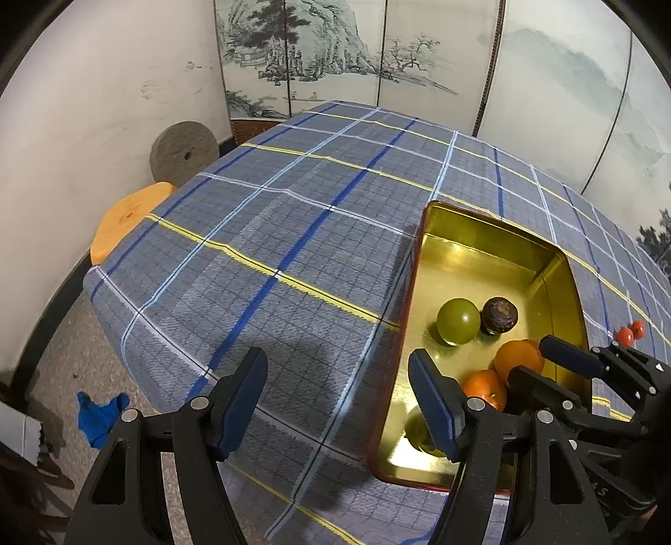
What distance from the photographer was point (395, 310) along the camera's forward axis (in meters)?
0.213

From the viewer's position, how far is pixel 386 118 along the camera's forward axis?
1.661 ft

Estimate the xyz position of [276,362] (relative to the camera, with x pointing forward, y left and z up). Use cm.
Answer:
(18.5, 4.5, -5.9)

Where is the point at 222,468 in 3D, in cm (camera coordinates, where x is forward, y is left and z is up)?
(13.3, 8.0, -13.0)

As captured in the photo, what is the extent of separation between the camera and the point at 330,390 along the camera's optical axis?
17.4 cm

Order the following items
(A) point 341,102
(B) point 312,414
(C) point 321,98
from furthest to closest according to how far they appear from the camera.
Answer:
(C) point 321,98 → (A) point 341,102 → (B) point 312,414

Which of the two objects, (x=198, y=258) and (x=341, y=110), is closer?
(x=198, y=258)

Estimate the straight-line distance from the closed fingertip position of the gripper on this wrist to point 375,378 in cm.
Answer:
6.7

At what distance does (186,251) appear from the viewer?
24.9 cm

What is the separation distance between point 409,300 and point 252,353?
0.102 metres

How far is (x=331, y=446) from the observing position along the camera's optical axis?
15.0 centimetres

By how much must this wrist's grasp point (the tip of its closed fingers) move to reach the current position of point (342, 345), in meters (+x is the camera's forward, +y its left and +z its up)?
(0.064, -0.005, -0.013)

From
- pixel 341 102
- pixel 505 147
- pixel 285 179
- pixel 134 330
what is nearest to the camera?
pixel 134 330

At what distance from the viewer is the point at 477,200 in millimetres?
318

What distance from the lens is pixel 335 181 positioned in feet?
1.066

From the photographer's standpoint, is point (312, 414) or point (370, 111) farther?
point (370, 111)

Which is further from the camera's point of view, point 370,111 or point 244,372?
point 370,111

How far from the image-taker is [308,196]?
0.303 metres

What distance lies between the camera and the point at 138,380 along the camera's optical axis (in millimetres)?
164

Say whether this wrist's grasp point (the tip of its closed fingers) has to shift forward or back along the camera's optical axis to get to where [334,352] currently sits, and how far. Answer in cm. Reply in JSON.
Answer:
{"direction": "forward", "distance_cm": 6.1}

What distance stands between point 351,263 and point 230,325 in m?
0.124

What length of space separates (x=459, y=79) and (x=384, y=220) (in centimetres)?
82.4

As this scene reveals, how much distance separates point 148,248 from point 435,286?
0.325 metres

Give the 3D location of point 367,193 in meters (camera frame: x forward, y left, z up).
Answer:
(0.310, -0.039, 0.114)

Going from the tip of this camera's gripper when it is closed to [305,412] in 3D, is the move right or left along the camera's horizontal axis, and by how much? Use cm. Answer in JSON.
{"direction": "left", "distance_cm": 2.1}

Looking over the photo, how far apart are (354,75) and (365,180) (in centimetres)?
98.3

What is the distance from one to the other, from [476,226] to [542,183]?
1.246 ft
